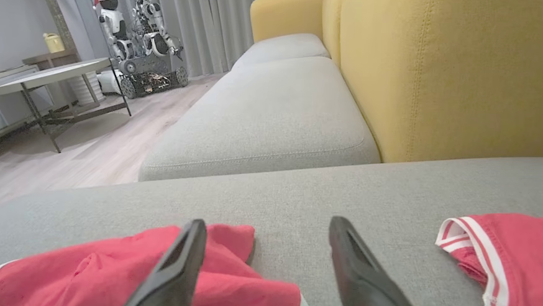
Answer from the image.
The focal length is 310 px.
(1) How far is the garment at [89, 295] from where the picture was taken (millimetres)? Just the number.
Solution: 166
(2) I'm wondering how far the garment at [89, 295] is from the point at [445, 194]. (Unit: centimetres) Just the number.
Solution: 38.5
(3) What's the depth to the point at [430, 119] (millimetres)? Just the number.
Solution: 554
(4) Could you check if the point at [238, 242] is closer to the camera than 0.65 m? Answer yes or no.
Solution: yes
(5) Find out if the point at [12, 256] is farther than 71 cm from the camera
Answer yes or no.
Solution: no
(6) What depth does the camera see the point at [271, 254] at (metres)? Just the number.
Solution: 0.306
